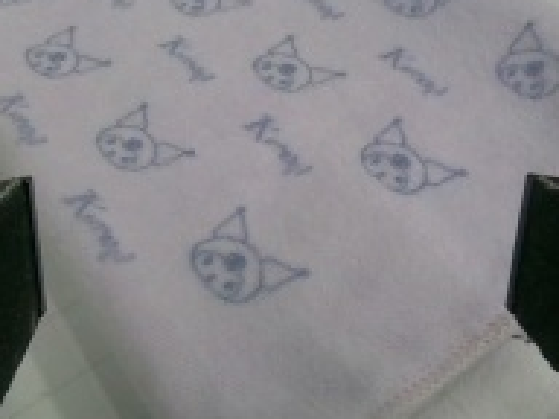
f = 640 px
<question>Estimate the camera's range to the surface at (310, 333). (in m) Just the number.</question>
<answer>0.168</answer>
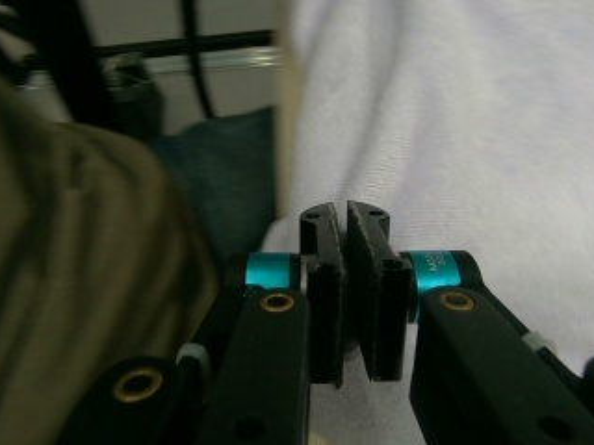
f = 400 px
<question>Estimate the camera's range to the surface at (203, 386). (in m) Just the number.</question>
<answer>0.063</answer>
